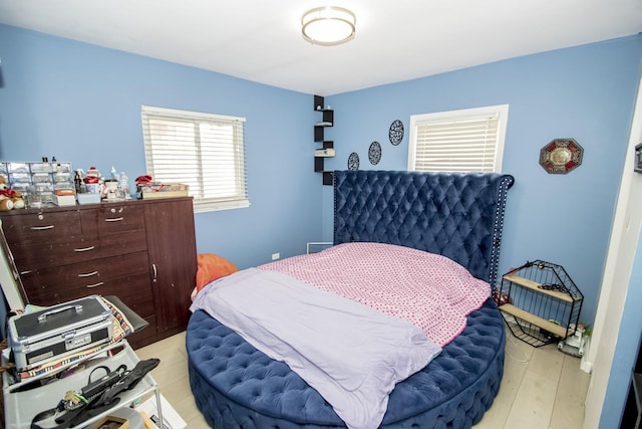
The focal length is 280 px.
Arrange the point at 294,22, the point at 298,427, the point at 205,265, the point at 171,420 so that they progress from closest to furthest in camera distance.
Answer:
1. the point at 171,420
2. the point at 298,427
3. the point at 294,22
4. the point at 205,265

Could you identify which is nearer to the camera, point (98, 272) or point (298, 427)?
point (298, 427)

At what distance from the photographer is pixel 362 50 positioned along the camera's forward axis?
2459 mm

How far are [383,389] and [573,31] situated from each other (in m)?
2.76

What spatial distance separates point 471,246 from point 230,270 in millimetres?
2523

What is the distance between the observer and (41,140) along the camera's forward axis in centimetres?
222

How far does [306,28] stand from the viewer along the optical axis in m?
1.83

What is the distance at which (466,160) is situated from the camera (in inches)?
119

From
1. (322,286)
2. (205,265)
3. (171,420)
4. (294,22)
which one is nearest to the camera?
(171,420)

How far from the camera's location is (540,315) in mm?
2715

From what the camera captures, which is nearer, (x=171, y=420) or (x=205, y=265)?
(x=171, y=420)

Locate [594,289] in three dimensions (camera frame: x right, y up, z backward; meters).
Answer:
(2.35, -0.65, -2.44)

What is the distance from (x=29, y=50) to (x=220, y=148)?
5.34 ft

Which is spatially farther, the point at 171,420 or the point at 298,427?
the point at 298,427

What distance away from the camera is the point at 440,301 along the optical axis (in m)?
2.22

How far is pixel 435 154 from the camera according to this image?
323cm

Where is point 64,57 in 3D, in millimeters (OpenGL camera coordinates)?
(-2033, 1241, -2256)

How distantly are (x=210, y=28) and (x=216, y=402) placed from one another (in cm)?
247

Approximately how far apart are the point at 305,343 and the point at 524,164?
2.53 metres

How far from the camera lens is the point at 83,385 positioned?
3.29ft

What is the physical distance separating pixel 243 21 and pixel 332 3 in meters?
0.64

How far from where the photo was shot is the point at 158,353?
2.49 metres

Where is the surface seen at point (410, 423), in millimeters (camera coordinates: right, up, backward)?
(449, -1043, -1422)
